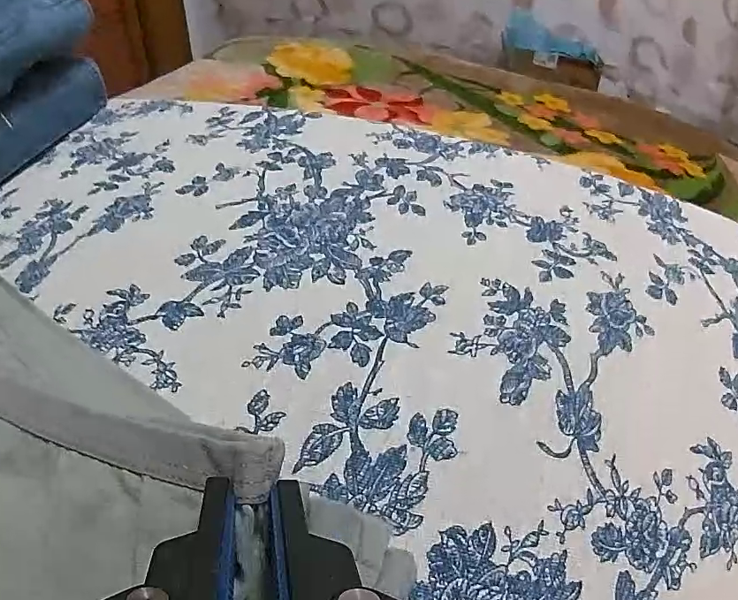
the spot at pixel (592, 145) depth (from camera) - 96.2 cm
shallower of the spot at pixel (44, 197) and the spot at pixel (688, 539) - the spot at pixel (688, 539)
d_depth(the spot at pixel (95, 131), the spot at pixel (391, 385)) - 14.7 cm
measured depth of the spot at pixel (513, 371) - 19.3 cm
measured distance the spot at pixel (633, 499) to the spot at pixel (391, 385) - 9.1 cm
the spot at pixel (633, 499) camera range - 15.7 cm
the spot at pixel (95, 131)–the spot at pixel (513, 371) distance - 30.3 cm
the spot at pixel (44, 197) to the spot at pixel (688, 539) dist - 33.5 cm
